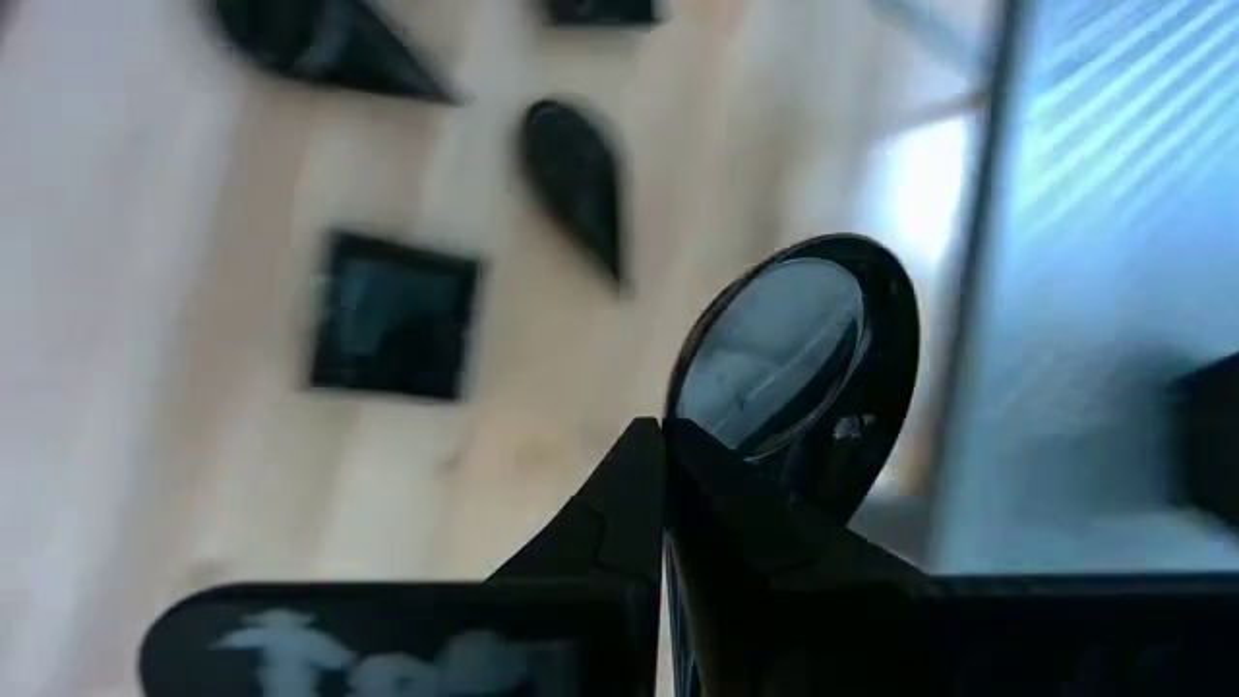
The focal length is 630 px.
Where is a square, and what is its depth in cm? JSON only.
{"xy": [397, 289], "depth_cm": 24.9}
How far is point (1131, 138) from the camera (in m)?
0.226
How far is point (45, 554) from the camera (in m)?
0.207
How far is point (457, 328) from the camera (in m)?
0.261
